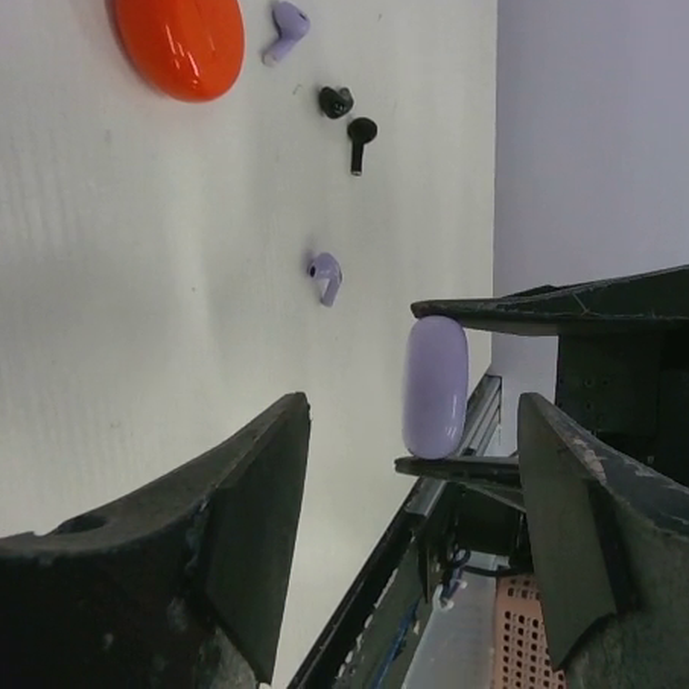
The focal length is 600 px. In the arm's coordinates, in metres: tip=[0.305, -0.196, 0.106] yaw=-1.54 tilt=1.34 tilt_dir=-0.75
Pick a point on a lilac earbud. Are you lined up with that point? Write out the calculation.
Lilac earbud: at (291, 19)
Spot straight below the gripper: (97, 375)
Error right in the image ~ 0.102 m
Error up in the image ~ 0.139 m
Image right, in the arm's axes = (cos(yaw), sin(yaw)) = (cos(-1.54), sin(-1.54)) = (0.031, -1.000)
Image up, in the arm's axes = (-sin(yaw), cos(yaw)) = (1.000, 0.031)
Move = error right * image right + error up * image up = 0.102 * (0.031, -1.000) + 0.139 * (1.000, 0.031) = (0.142, -0.098) m
New position = tip + move = (0.305, -0.196) + (0.142, -0.098) = (0.447, -0.294) m
Length of the move = sqrt(0.142**2 + (-0.098)**2) = 0.173 m
Lined up (within 0.02 m)? 0.173 >= 0.02, so no
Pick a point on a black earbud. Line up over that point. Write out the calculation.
Black earbud: at (335, 102)
Spot straight below the gripper: (97, 375)
Error right in the image ~ 0.148 m
Error up in the image ~ 0.114 m
Image right, in the arm's axes = (cos(yaw), sin(yaw)) = (cos(-1.54), sin(-1.54)) = (0.031, -1.000)
Image up, in the arm's axes = (-sin(yaw), cos(yaw)) = (1.000, 0.031)
Move = error right * image right + error up * image up = 0.148 * (0.031, -1.000) + 0.114 * (1.000, 0.031) = (0.119, -0.144) m
New position = tip + move = (0.305, -0.196) + (0.119, -0.144) = (0.424, -0.340) m
Length of the move = sqrt(0.119**2 + (-0.144)**2) = 0.187 m
Lined up already (within 0.02 m)? 0.187 >= 0.02, so no
